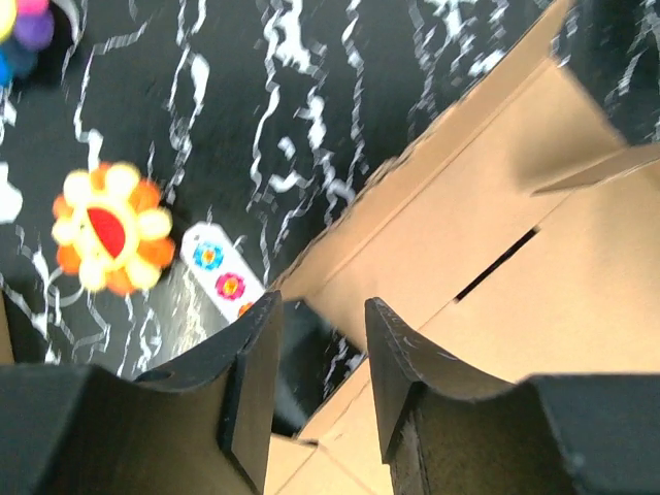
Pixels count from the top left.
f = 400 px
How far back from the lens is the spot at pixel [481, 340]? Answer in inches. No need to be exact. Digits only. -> 9
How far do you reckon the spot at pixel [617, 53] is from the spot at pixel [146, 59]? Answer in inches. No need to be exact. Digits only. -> 12
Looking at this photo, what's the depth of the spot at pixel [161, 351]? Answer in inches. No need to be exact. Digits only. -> 9
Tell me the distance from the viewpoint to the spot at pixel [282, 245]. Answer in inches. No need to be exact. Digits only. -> 9
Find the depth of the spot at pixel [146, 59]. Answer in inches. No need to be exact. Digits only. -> 9
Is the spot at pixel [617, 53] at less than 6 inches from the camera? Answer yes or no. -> No
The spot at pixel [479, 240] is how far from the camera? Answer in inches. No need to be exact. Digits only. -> 9
